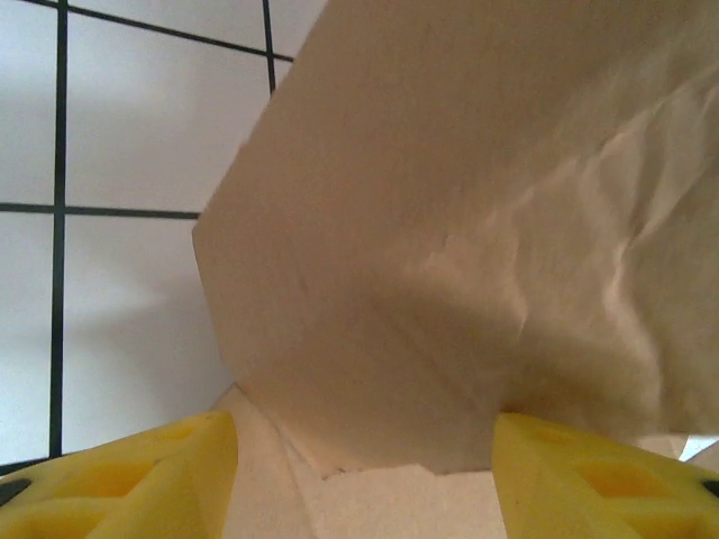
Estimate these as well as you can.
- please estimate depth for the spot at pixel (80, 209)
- The distance from the camera to the spot at pixel (80, 209) is 189 millimeters.
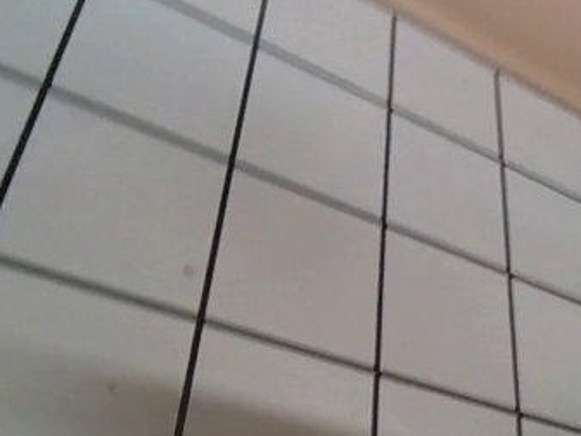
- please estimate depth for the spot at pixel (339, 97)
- The distance from the camera to the spot at pixel (339, 97) is 461 millimeters.
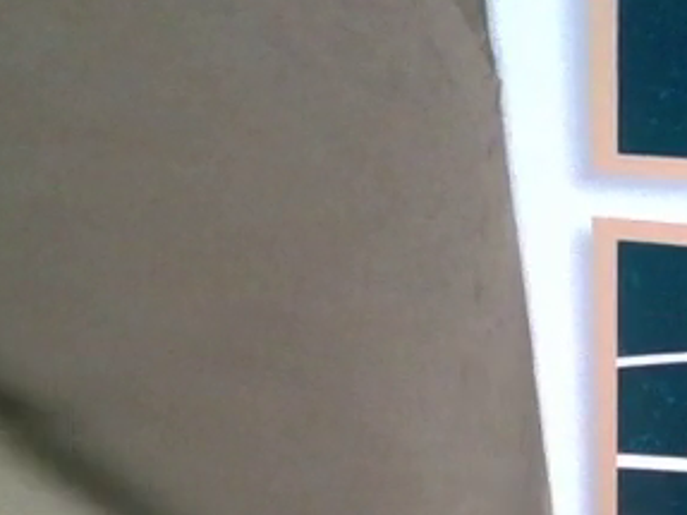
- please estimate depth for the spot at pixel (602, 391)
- The distance from the camera to the spot at pixel (602, 391) is 461 millimeters.
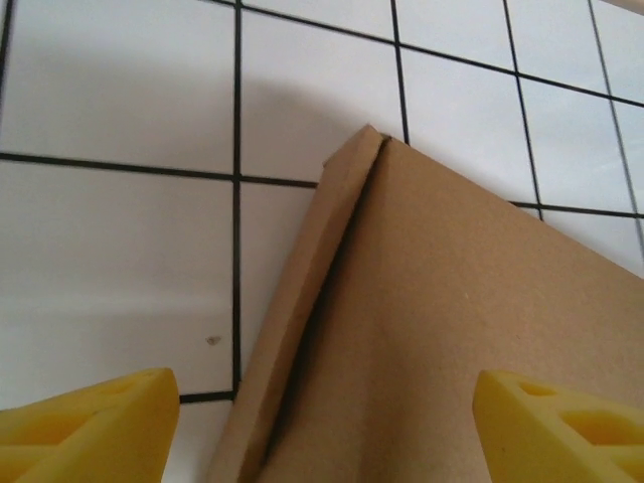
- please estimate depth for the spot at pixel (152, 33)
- The distance from the camera to the spot at pixel (152, 33) is 194 millimeters.
